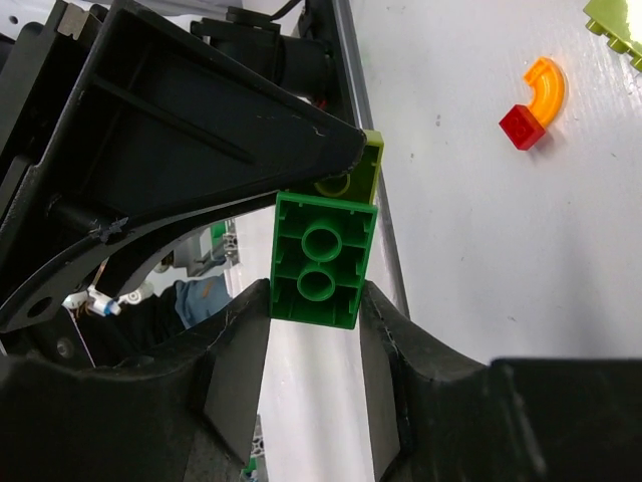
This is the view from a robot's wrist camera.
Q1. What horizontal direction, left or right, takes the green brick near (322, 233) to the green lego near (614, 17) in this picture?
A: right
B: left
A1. A: right

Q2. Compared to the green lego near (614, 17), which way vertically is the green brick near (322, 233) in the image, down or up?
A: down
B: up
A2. A: down

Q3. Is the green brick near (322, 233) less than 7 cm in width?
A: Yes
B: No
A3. A: Yes

